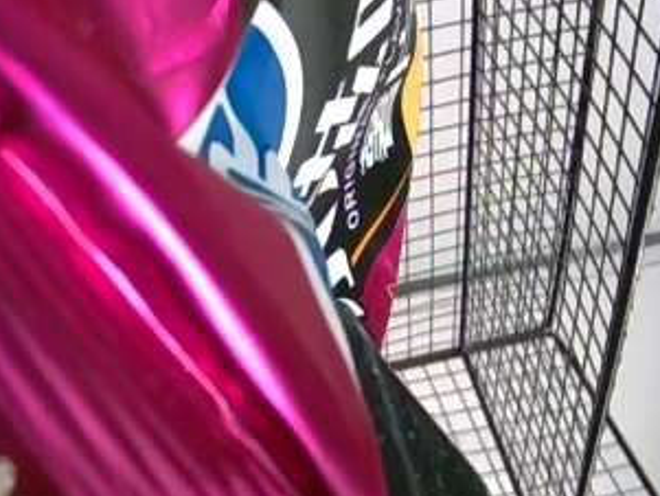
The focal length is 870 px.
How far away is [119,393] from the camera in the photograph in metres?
0.059

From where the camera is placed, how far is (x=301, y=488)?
0.210 ft

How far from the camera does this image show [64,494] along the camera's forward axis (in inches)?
2.37

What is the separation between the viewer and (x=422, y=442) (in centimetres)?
8.0

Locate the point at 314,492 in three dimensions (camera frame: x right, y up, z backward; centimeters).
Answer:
(-0.1, -1.8, -6.4)

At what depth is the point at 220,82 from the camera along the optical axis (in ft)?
0.265

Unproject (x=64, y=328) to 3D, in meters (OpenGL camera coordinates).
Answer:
(-0.018, -0.005, -0.057)

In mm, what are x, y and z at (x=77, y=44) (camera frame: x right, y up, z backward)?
(-18, 14, -58)

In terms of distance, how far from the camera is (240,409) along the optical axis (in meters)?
0.062

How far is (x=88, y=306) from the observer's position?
5.7cm

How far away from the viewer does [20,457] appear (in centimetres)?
6.0

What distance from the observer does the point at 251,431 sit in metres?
0.063
